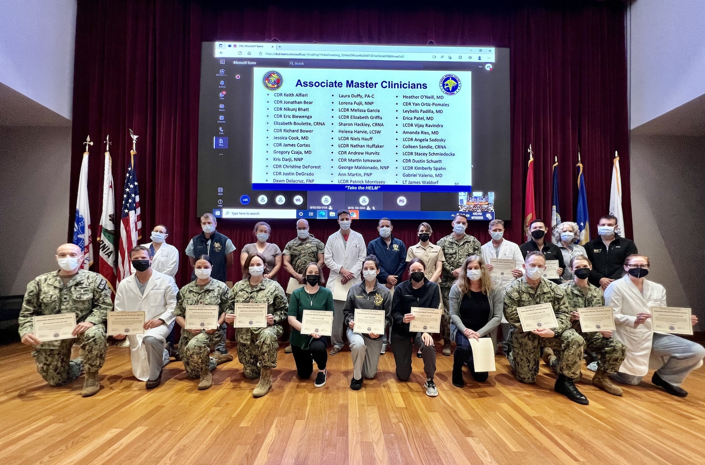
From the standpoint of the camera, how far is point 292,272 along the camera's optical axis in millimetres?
4742

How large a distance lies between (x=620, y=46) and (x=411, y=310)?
592cm

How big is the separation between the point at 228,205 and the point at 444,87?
3.78 meters

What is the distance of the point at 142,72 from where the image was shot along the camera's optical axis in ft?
18.6

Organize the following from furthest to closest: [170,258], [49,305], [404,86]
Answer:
1. [404,86]
2. [170,258]
3. [49,305]

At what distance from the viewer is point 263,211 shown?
5324mm

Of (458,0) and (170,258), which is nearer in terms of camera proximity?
(170,258)

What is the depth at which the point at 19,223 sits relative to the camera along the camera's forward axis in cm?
576

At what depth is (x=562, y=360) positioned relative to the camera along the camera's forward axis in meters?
3.18

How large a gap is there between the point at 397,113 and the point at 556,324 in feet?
11.9

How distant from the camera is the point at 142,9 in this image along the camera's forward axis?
5703 mm

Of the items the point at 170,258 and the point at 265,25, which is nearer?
the point at 170,258

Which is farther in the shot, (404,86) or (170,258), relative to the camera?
(404,86)

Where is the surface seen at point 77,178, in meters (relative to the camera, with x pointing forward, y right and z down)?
(5.65, -4.42, -0.86)

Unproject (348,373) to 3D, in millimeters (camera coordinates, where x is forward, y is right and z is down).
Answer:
(3732, -43, 1497)

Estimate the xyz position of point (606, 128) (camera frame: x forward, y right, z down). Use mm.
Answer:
(5762, 4154, -1712)

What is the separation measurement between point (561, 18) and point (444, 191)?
3.63 m

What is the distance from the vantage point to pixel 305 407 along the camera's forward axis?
9.39 ft

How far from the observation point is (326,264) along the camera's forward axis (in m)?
4.66

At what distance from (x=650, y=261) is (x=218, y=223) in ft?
23.4

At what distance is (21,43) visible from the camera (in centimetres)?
466

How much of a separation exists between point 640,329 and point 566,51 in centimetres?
467

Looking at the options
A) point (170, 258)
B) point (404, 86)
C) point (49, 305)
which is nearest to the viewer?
point (49, 305)
